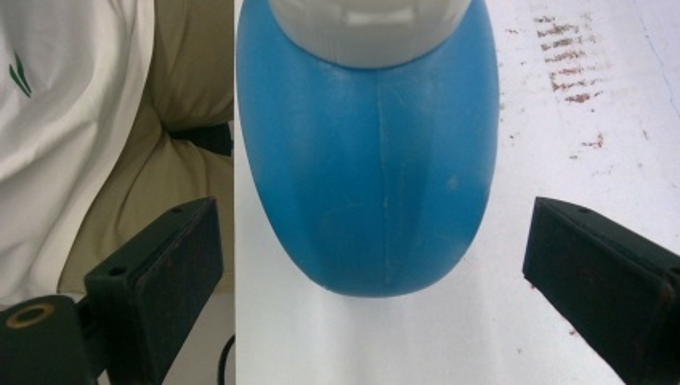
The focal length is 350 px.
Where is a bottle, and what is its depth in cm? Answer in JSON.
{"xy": [364, 161], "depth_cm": 5.8}
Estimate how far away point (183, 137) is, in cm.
44.6
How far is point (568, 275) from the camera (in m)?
0.081
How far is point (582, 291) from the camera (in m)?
0.077
